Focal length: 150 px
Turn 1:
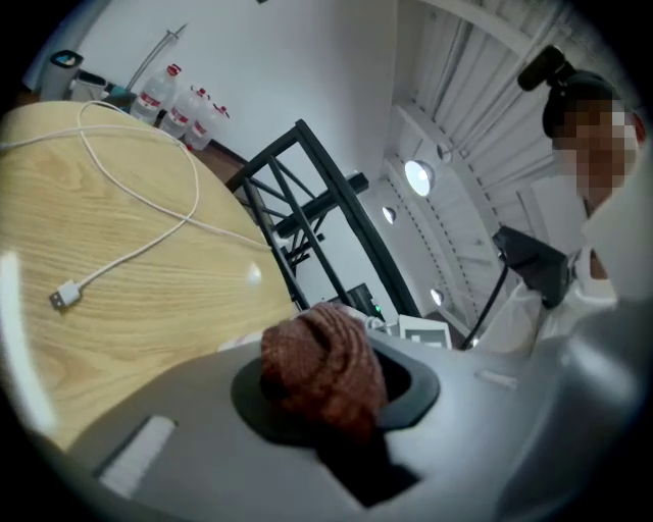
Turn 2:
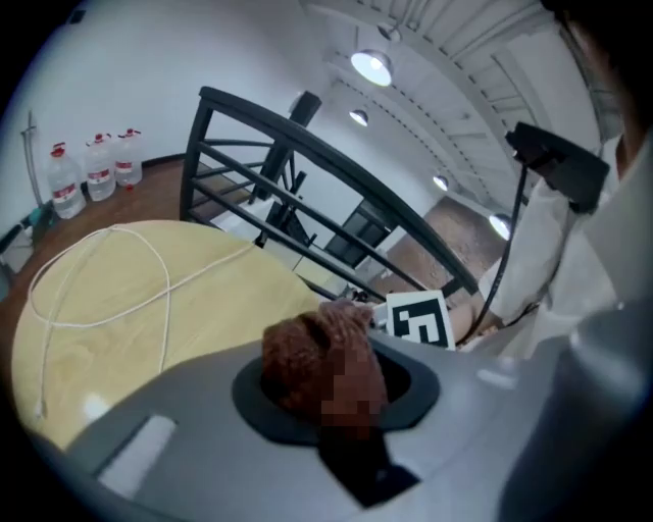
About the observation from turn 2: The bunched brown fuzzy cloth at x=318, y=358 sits 7 centimeters from the camera.
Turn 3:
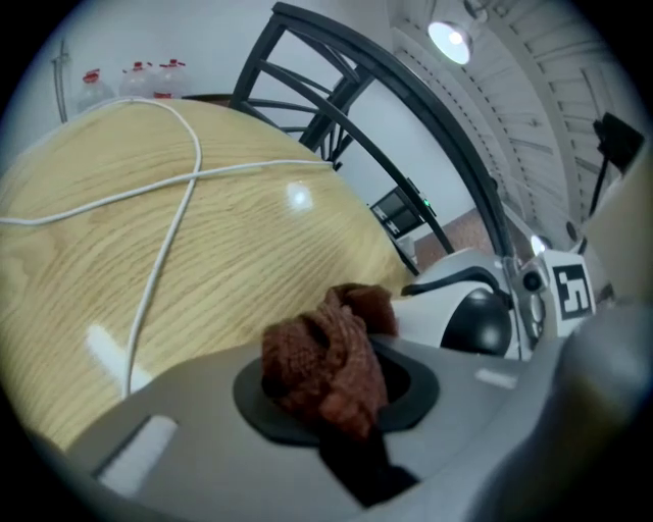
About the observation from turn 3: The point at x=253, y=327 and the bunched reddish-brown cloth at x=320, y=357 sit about 5 centimeters from each other.
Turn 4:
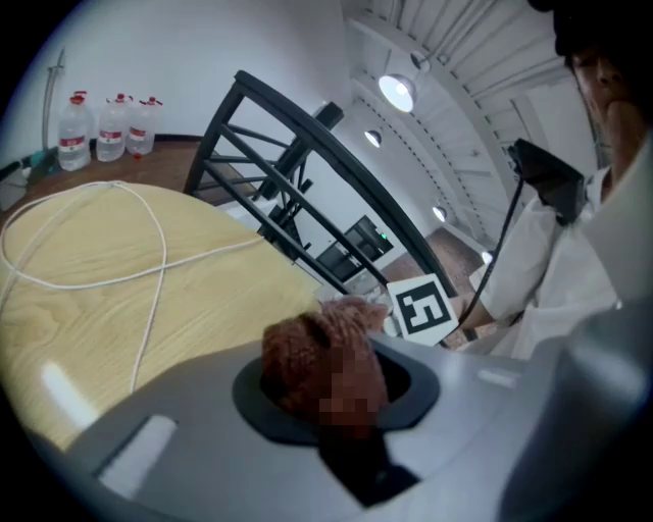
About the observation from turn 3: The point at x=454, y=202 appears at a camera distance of 307 centimeters.
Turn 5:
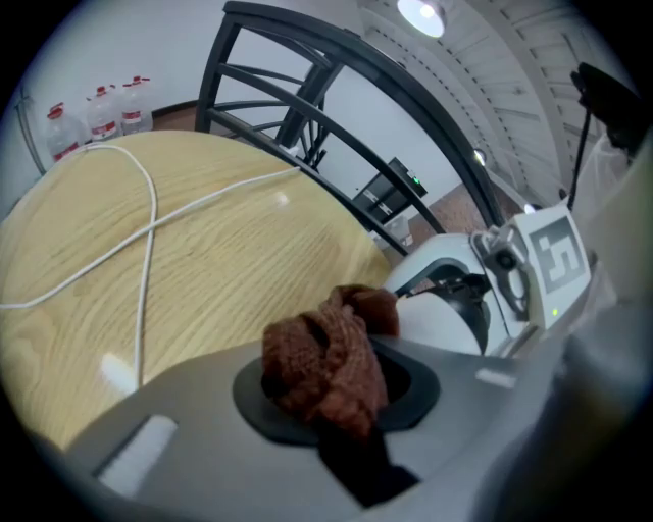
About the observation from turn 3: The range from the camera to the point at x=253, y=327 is 9 centimeters.
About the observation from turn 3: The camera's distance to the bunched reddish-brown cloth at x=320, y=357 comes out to 7 centimeters.
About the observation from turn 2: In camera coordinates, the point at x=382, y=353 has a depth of 7 centimeters.
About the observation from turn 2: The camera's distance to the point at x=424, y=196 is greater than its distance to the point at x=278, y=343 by 353 centimeters.
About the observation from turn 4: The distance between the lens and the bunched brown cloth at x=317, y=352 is 7 centimeters.
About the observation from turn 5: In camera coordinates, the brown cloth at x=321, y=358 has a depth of 7 centimeters.
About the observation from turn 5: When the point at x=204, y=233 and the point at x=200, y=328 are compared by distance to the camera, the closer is the point at x=200, y=328.
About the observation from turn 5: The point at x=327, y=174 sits 342 centimeters from the camera.
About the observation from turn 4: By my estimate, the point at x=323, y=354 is 7 centimeters from the camera.
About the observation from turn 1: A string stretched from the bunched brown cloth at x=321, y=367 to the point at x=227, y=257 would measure 23 centimeters.
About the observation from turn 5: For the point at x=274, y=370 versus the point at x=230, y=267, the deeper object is the point at x=230, y=267.
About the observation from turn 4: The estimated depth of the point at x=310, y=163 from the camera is 314 centimeters.
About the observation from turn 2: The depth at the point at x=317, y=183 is 333 centimeters.
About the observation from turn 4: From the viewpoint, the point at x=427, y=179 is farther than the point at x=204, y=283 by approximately 323 centimeters.
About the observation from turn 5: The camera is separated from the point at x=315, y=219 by 21 centimeters.
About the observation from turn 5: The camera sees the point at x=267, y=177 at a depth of 20 centimeters.
